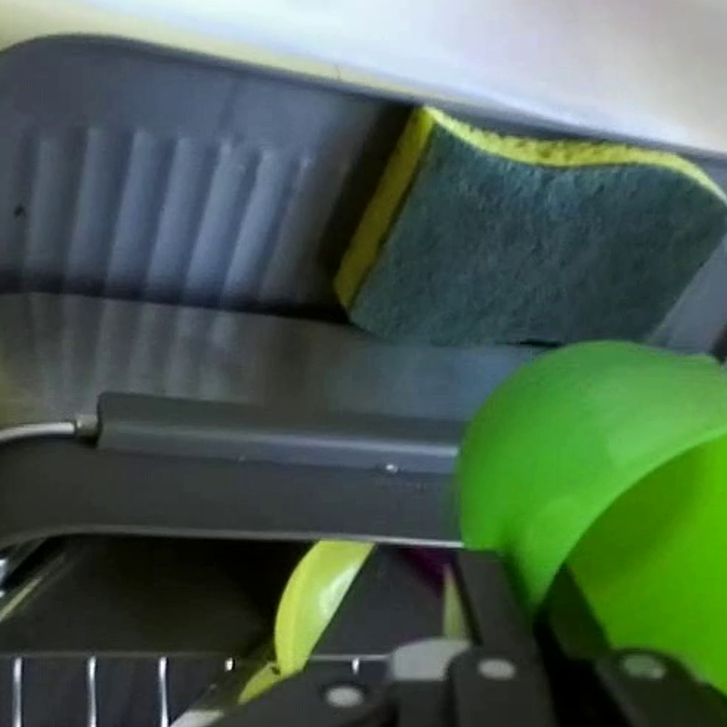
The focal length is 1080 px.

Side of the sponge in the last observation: right.
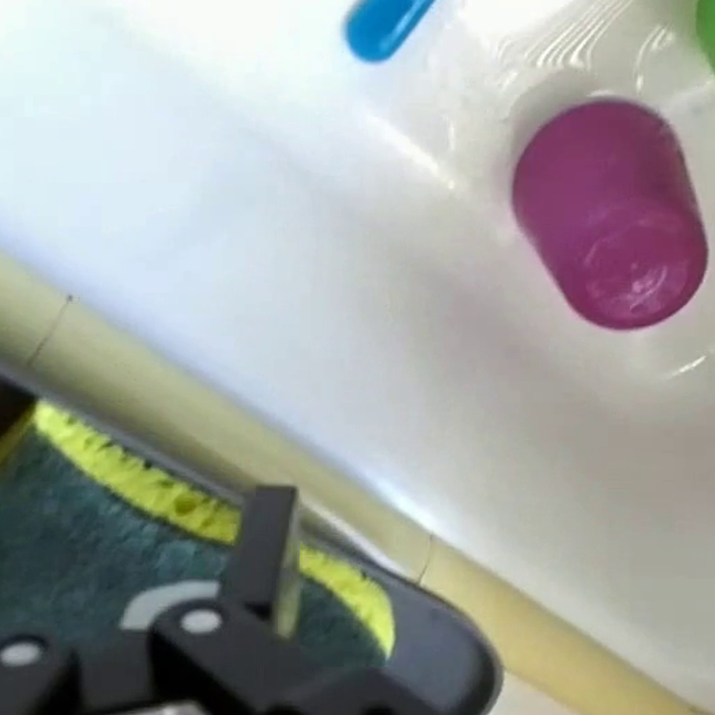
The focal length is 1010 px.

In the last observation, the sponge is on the left.
